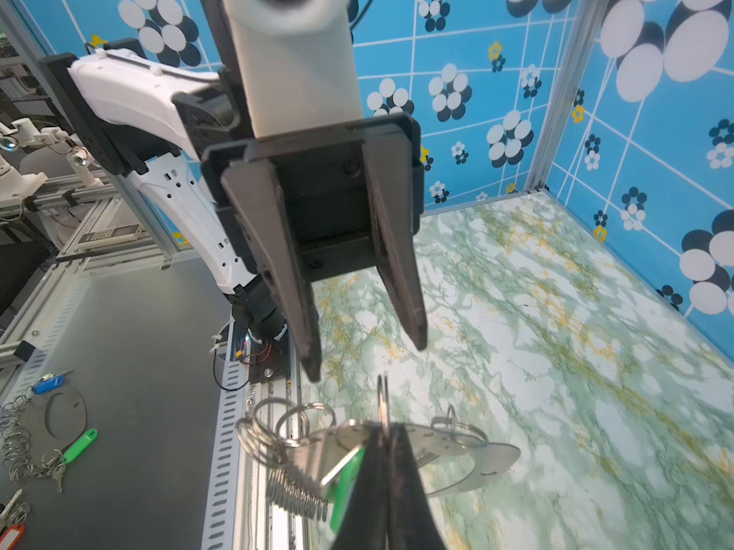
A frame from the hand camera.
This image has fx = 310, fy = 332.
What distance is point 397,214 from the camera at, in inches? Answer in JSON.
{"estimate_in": 5.0}
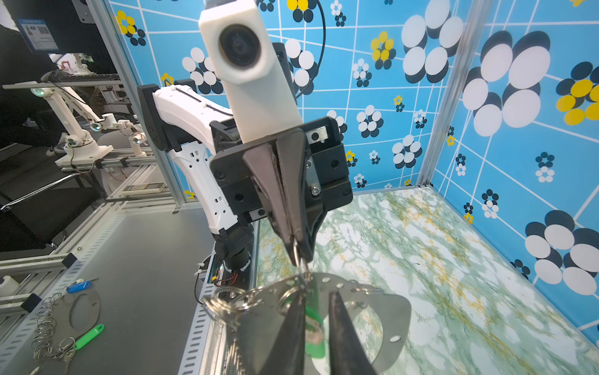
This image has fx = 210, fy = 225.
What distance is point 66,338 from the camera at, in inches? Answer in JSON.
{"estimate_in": 17.6}
